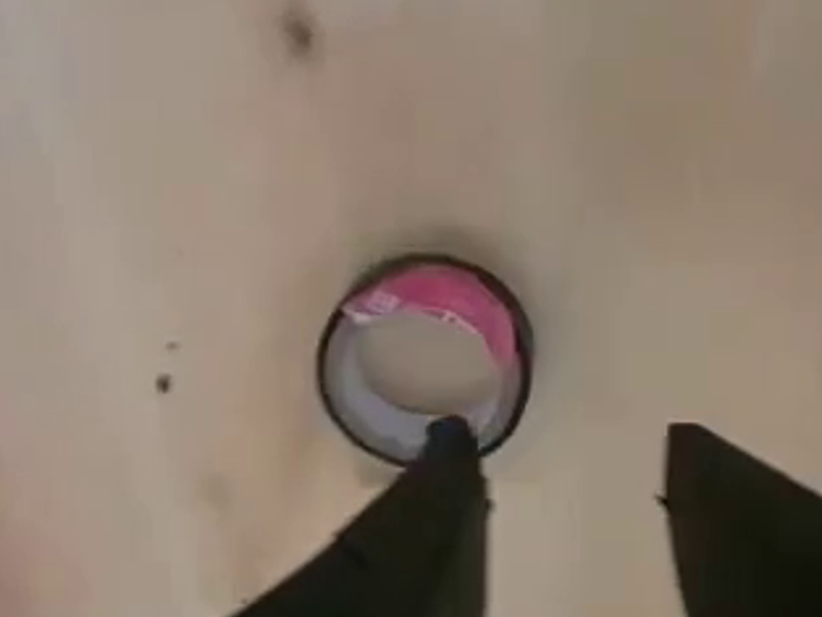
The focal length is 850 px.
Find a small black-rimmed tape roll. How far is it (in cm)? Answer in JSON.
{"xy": [432, 284], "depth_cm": 16.9}
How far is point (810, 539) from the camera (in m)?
0.075
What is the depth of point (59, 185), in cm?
17.3
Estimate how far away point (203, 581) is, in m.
0.212
